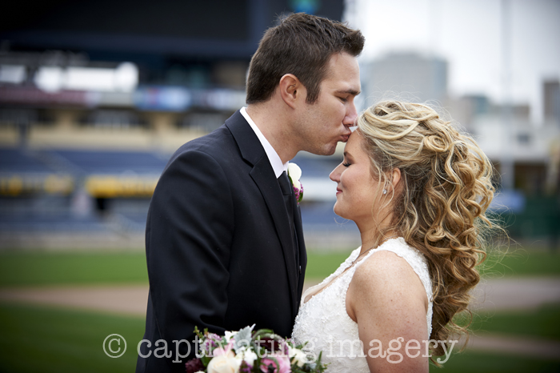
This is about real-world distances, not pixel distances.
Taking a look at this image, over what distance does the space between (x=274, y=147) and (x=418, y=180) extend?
0.78 meters

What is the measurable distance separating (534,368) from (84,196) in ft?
97.7

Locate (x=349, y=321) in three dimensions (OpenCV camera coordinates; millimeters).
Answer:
(340, 662, 2404)

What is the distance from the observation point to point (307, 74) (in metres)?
2.54

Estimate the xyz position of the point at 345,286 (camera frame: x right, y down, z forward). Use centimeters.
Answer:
(34, 52, 252)

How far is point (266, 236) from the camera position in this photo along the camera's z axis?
233 cm

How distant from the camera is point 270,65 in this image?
8.45ft

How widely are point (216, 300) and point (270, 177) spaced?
0.70 metres

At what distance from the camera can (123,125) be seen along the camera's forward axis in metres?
41.2

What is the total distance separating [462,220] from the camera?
2590 mm

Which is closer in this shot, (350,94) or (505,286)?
(350,94)

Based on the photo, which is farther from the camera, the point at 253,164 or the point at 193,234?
the point at 253,164

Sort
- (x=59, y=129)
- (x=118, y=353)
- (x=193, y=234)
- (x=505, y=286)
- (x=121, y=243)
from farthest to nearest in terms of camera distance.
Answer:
(x=59, y=129) → (x=121, y=243) → (x=505, y=286) → (x=118, y=353) → (x=193, y=234)

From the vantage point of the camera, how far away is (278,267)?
93.0 inches

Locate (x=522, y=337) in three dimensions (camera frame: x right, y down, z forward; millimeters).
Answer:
(4361, 2718, 8828)

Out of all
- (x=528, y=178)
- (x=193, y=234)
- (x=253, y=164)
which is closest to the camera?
(x=193, y=234)

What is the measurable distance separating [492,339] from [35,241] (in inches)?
924

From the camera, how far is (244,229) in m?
2.27

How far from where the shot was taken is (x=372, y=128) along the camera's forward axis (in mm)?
2625

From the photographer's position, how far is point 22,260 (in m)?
20.2

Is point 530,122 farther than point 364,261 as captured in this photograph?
Yes

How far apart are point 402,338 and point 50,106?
138 ft

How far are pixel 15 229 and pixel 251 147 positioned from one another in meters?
29.2
